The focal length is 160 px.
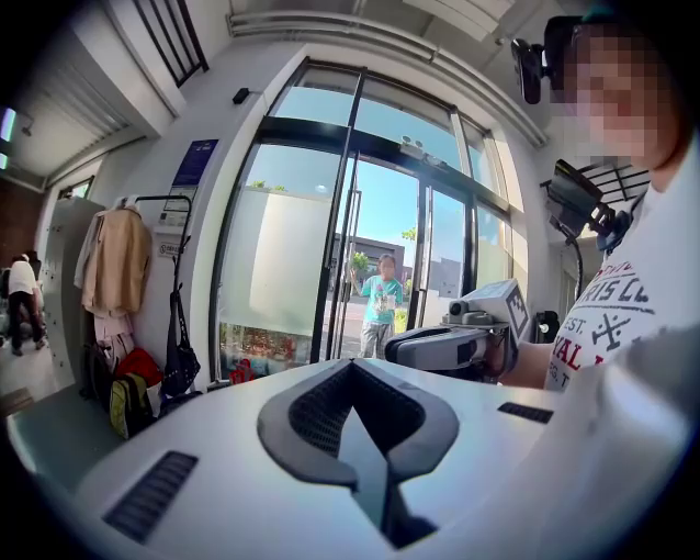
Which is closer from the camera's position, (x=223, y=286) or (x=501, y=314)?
(x=501, y=314)

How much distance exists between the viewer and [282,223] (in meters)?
1.39

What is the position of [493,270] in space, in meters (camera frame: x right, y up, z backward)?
(1.859, 0.122, -1.758)

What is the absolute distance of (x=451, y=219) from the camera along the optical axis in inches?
65.63

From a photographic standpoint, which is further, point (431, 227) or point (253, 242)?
point (431, 227)

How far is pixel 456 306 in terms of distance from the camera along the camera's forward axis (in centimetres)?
19.2

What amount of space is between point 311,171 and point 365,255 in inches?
39.06

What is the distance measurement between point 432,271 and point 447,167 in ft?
4.21

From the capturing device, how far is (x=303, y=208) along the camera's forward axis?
1.43 metres

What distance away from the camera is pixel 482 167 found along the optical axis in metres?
1.76

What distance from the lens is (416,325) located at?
1551 mm

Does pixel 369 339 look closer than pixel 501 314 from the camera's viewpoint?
No

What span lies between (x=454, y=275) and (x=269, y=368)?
221.2cm

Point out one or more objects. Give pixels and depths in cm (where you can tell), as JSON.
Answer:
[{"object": "coat rack", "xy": [164, 198]}, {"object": "beige coat", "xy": [117, 260]}, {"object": "black bag", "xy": [178, 356]}, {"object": "teal shirt", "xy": [382, 304], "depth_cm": 150.5}]

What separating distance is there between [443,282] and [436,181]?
115.4cm

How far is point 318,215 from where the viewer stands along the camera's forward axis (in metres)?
1.45

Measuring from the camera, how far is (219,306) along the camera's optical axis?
1.26m

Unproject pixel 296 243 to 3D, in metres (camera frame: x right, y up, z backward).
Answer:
(-0.473, 0.328, -1.417)
